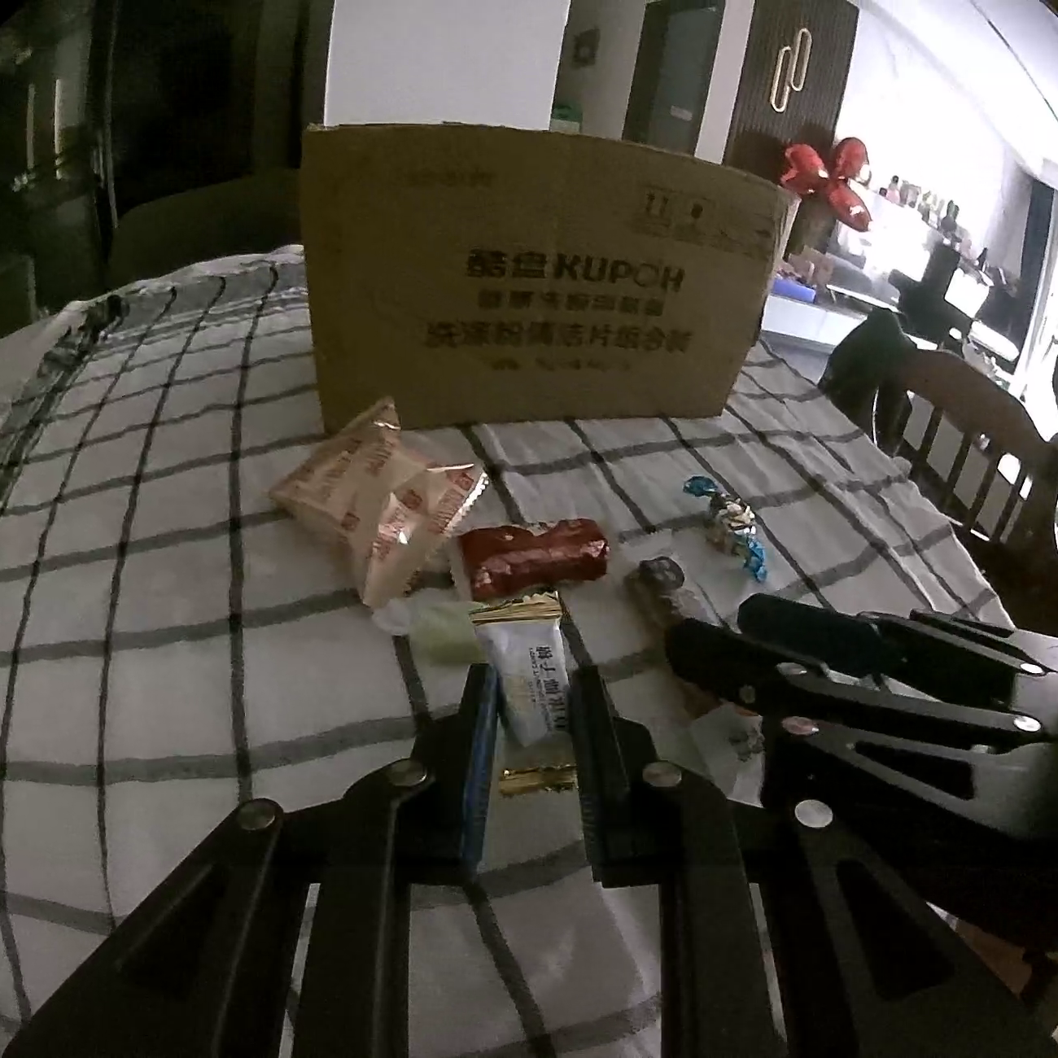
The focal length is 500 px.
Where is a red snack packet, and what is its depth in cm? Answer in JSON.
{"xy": [504, 560], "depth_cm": 17.2}
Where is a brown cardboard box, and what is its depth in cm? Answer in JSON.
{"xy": [491, 273], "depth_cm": 18.6}
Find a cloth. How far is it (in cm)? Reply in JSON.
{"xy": [133, 652], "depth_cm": 14.0}
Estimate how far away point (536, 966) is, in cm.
9.9
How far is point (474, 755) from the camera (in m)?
0.09
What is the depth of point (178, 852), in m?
0.10
